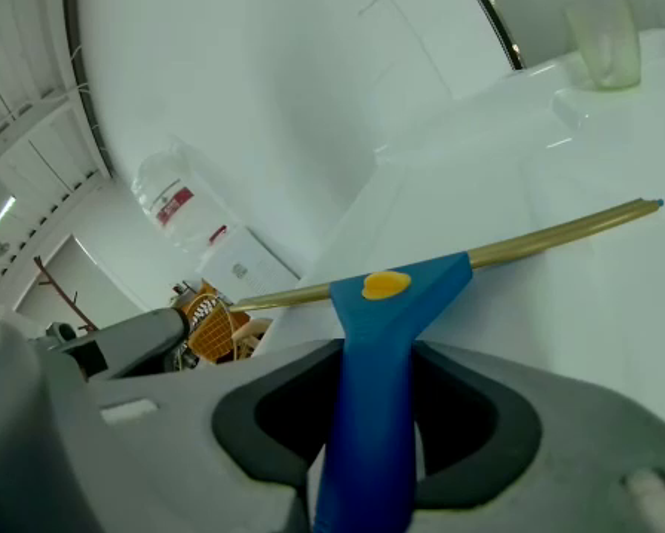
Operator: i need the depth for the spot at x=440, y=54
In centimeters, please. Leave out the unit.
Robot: 19.7
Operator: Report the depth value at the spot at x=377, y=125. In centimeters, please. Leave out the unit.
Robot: 33.7
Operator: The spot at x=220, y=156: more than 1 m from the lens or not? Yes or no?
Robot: No
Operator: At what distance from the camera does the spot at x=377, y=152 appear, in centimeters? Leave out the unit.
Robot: 35.9
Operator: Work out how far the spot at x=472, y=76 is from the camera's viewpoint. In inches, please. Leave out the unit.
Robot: 7.7
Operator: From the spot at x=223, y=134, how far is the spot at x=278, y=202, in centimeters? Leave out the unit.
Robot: 26.8
